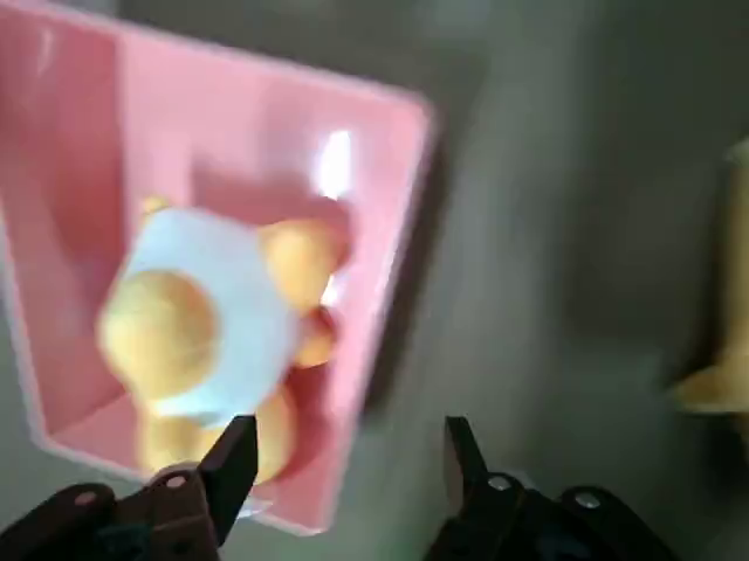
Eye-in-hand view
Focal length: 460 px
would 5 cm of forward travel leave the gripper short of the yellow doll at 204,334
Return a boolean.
true

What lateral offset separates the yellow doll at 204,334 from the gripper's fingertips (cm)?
9.0 cm left

